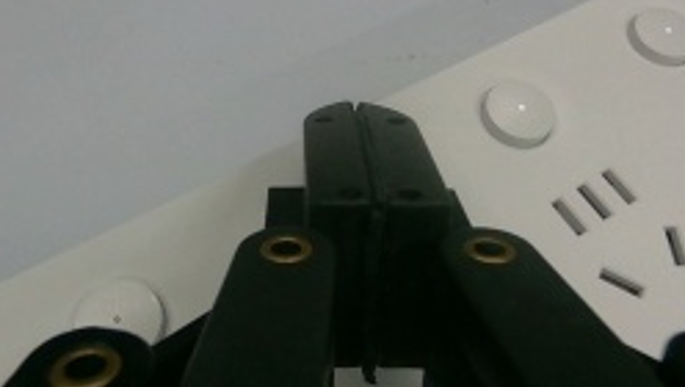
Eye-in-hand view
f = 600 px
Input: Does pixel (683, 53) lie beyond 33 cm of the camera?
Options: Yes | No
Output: No
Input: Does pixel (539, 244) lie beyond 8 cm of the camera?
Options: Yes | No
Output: Yes
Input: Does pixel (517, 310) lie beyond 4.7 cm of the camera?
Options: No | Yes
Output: Yes
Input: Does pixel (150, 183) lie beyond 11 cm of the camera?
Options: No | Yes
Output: Yes
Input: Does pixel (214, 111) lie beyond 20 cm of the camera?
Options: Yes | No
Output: No
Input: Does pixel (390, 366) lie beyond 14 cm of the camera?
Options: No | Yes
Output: No
